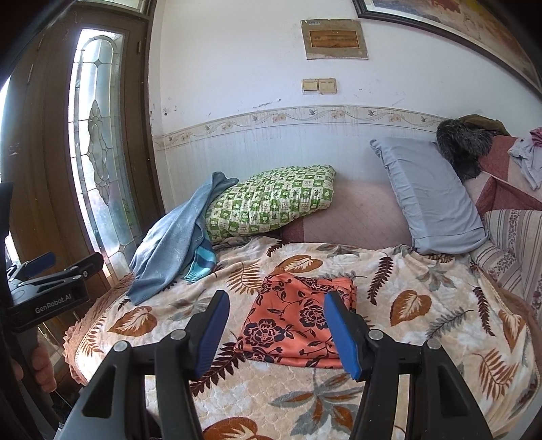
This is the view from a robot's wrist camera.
green checked pillow visible? (Y/N) Y.
Point to the grey-blue pillow. 430,193
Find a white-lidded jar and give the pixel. I'd need a view that shows the white-lidded jar, and this one doesn't.
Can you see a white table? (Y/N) N.
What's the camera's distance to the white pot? There isn't a white pot in this view.
Is the surface at 253,78 nearer the camera than the surface at 253,405 is? (Y/N) N.
What's the camera depth reading for the surface at 210,87? 945 millimeters.
Can you see a leaf-print blanket? (Y/N) Y.
